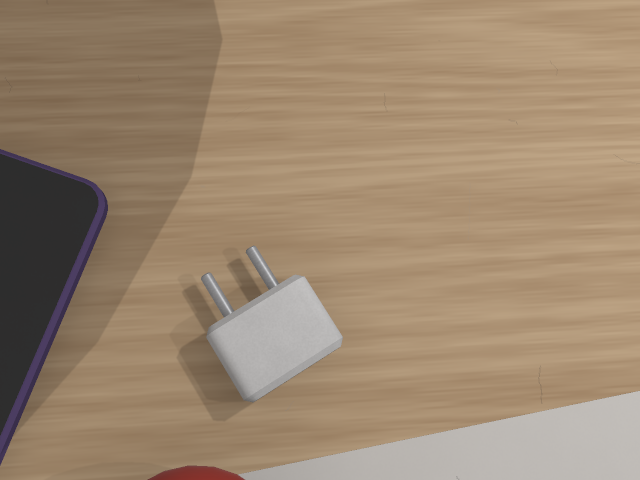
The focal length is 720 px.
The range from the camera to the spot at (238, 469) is 26 cm.
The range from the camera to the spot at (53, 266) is 26 cm.
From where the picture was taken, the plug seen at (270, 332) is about 25 cm away.
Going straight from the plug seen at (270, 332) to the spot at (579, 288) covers 12 cm.
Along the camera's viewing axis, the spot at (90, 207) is 26 cm out.
